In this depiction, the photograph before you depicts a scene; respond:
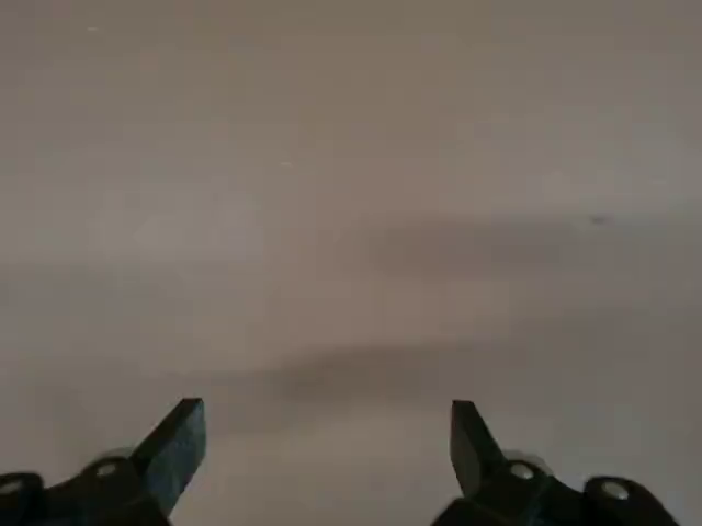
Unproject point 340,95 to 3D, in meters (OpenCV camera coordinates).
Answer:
(-0.007, -0.094, 0.229)

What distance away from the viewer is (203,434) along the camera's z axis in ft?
0.462

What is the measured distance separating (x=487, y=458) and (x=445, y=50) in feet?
0.672

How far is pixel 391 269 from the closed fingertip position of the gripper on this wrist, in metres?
0.099

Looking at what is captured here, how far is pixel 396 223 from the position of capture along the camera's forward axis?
0.234m

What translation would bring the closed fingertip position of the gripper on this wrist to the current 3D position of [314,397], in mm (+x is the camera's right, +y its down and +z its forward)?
(-14, 22, 85)

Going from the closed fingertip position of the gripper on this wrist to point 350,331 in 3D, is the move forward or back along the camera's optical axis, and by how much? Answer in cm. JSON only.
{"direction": "forward", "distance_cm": 8.3}

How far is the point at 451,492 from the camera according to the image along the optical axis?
0.805 feet

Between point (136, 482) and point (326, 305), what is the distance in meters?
0.152

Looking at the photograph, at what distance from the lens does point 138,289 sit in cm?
23.8

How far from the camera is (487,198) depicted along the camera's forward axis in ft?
0.763

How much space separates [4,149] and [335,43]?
19.0 centimetres

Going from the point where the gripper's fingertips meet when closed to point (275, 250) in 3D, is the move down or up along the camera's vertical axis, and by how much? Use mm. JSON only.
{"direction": "up", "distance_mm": 61}

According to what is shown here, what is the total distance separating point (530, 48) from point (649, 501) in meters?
0.220

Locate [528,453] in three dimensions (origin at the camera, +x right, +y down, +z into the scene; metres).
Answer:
(0.101, 0.106, 0.243)

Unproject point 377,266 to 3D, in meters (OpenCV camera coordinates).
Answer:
(0.014, -0.001, 0.236)

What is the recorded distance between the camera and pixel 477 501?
82 mm

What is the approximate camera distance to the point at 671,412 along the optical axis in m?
0.241

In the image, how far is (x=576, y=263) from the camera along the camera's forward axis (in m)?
0.235

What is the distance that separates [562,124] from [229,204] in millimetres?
186

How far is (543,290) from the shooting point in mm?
236

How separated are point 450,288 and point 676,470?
0.556 ft
